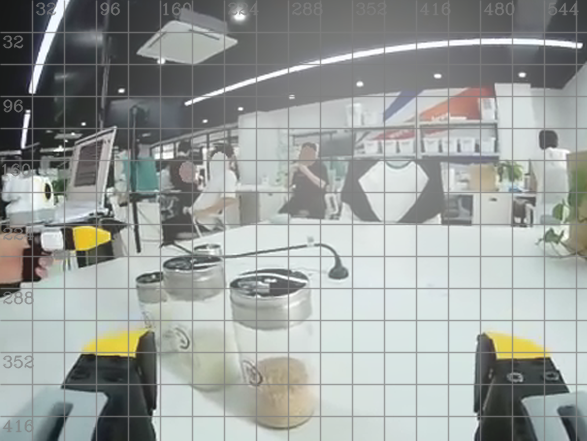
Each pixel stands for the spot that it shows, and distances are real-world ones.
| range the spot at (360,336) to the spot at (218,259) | 7.6 inches |
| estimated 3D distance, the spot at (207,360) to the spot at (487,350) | 8.5 inches |
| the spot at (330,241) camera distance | 32.1 inches |
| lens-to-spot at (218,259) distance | 9.6 inches |
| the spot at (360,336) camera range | 12.6 inches |
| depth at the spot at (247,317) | 6.7 inches |
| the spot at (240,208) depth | 158.3 inches |
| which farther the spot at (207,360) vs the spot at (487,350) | The spot at (207,360) |
